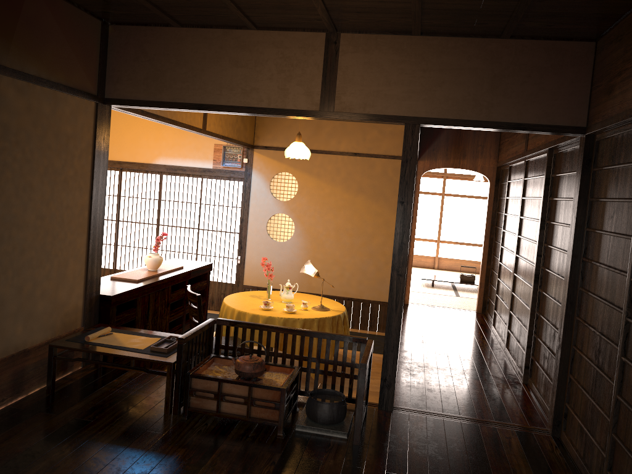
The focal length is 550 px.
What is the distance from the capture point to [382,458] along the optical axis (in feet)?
10.3

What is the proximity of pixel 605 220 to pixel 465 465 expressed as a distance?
1644 millimetres

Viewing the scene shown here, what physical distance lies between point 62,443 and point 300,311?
283cm

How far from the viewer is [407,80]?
147 inches

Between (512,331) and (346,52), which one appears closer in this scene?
(346,52)

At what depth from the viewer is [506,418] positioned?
387cm

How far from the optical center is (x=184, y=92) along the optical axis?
13.2ft

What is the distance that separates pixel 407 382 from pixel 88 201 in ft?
9.38

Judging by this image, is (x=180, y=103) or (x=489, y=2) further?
(x=180, y=103)

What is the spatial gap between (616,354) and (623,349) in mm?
255

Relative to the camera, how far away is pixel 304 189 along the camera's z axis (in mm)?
7840

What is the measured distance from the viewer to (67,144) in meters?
3.76

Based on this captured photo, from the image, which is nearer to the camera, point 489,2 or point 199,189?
point 489,2

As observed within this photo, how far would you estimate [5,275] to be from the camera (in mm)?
3306

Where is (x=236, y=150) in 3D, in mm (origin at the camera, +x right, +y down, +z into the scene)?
(-1166, -1034, 7982)

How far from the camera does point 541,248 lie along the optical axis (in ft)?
15.1

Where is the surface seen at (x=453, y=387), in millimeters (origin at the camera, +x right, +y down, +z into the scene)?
(1108, 1345, 4414)

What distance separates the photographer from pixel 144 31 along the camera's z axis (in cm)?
404

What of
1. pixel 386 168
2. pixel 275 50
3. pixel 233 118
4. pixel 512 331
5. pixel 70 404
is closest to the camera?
pixel 70 404

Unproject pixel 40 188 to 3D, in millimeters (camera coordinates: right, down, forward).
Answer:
(-1781, -211, 3536)

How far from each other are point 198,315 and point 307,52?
7.76ft

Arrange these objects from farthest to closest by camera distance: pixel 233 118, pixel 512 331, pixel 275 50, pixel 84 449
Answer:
1. pixel 233 118
2. pixel 512 331
3. pixel 275 50
4. pixel 84 449

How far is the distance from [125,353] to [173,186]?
7135 mm
